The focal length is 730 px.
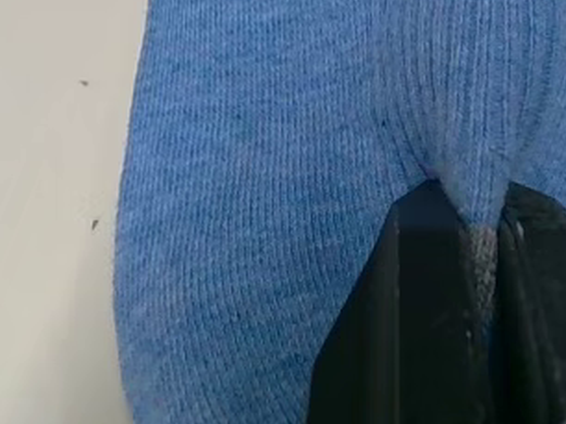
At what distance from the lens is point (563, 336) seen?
0.06 meters

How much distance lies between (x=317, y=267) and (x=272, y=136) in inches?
0.89

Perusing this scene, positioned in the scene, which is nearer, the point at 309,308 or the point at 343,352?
the point at 343,352

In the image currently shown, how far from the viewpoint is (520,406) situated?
6.3cm

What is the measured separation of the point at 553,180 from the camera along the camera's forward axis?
0.10 m

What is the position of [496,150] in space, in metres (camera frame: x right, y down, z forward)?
(0.025, -0.007, 0.085)

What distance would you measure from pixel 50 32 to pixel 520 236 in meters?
0.10

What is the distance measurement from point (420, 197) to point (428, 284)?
0.045 feet

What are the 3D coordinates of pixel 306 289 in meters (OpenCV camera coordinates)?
(0.003, 0.010, 0.098)

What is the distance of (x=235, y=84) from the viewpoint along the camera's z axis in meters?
0.12

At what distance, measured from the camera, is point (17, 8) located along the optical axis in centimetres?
14.8

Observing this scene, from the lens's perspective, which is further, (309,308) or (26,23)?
(26,23)

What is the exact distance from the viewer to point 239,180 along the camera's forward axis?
0.355ft

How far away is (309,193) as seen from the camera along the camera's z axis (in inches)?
4.07

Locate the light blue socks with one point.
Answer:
(437, 23)

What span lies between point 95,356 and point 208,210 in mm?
28

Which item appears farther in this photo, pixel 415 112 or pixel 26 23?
pixel 26 23

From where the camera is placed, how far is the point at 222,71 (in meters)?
0.12
